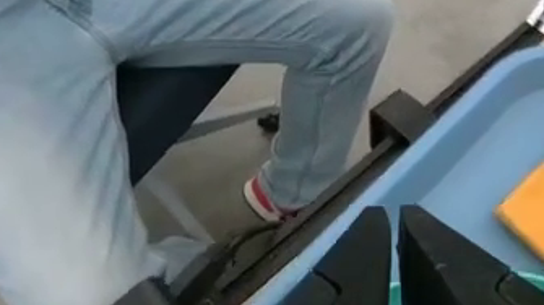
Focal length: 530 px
The spot at pixel 424,184 is at a depth of 0.298 m.
The camera is separated from the spot at pixel 5,232 by 0.466 m.
The offset in depth of the spot at pixel 96,145 relative to the spot at pixel 259,287 is 0.220 m.
From the camera's viewpoint, the closer of the spot at pixel 351,195 and the spot at pixel 299,2 is the spot at pixel 351,195.
